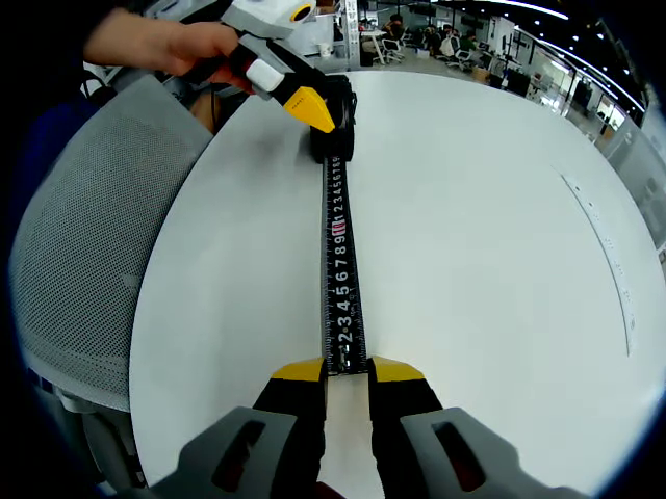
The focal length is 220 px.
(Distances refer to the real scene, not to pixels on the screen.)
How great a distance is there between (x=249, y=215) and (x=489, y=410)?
258 millimetres

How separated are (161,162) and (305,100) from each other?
0.826 ft

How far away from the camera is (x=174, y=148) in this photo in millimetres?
248

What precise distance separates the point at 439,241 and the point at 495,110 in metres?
0.407

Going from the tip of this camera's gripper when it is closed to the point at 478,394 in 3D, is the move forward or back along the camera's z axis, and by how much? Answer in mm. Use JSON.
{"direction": "back", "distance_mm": 20}

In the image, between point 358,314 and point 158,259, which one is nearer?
point 358,314

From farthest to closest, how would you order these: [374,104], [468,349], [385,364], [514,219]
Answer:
[374,104] > [514,219] > [468,349] > [385,364]

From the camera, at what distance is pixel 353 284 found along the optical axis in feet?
0.447

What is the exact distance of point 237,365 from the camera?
13.1cm

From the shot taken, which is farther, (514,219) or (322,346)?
(514,219)

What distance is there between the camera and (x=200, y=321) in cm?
14.8

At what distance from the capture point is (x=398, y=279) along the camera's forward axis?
15.3 centimetres

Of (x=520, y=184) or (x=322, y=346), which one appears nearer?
(x=322, y=346)

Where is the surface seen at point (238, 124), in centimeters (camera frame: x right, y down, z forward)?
(-18.4, -23.8, 31.7)

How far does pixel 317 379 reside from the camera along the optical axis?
0.269 ft

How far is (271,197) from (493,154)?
0.284m

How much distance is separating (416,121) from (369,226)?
0.683ft

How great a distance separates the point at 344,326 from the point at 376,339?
2.8cm

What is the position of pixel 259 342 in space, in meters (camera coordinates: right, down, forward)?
(-0.057, 0.061, 0.139)

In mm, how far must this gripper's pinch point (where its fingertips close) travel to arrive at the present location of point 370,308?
37

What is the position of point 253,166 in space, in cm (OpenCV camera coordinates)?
(-10.5, -10.7, 23.6)

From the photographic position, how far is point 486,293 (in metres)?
0.140

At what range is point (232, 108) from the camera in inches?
35.53

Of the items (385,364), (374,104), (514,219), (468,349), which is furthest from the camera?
(374,104)

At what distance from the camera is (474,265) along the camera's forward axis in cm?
15.2

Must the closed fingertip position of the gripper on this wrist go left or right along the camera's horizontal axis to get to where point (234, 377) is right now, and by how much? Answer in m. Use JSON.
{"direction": "left", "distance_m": 0.079}

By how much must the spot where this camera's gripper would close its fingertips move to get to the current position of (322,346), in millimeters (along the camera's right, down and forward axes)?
(-16, -3, 9)
